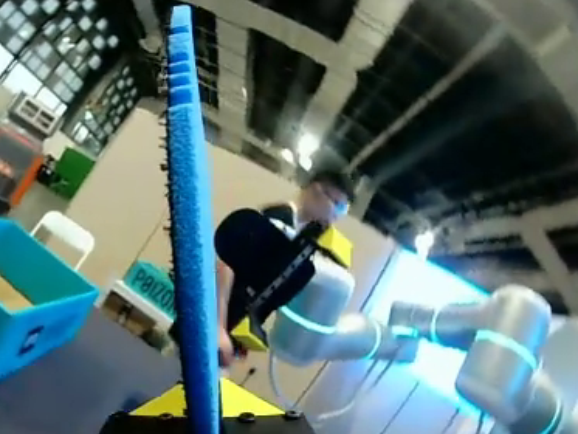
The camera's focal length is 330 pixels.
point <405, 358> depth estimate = 66.0 cm.
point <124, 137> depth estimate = 250.2 cm.
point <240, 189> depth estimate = 242.3 cm.
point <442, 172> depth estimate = 634.7 cm.
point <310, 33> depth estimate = 513.5 cm.
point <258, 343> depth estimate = 24.7 cm.
